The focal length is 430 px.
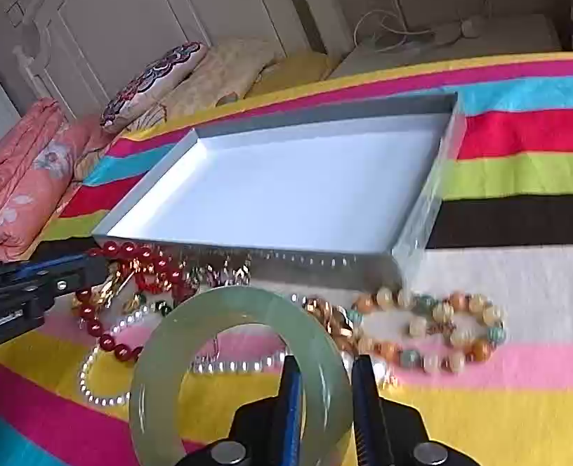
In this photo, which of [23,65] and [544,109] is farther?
[23,65]

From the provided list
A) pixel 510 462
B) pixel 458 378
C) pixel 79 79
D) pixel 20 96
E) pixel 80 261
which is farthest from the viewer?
pixel 20 96

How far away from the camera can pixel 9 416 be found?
0.927 ft

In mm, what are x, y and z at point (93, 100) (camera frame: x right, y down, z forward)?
(-847, -582, 1695)

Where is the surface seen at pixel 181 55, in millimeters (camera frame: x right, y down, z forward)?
(-297, -493, 1111)

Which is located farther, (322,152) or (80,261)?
(322,152)

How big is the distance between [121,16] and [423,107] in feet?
4.569

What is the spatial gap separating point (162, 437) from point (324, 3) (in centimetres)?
113.1

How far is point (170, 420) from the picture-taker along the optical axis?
0.448 ft

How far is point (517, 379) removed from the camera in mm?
156

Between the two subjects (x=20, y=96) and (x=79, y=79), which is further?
(x=20, y=96)

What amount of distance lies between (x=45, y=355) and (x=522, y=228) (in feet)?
1.221

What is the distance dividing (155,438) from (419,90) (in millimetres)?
374

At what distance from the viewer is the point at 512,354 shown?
0.165 metres

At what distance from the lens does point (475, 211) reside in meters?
0.241

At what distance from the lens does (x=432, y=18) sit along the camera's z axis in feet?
3.183

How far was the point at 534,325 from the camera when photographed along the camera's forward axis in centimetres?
17.1

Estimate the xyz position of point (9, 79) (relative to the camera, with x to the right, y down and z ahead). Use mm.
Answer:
(-1528, -858, 1914)

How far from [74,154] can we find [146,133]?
770mm

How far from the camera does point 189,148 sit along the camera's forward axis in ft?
1.511

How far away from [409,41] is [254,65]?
0.424 meters

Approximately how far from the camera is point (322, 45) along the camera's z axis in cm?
112.6

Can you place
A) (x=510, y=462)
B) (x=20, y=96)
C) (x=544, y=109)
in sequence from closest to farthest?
1. (x=510, y=462)
2. (x=544, y=109)
3. (x=20, y=96)
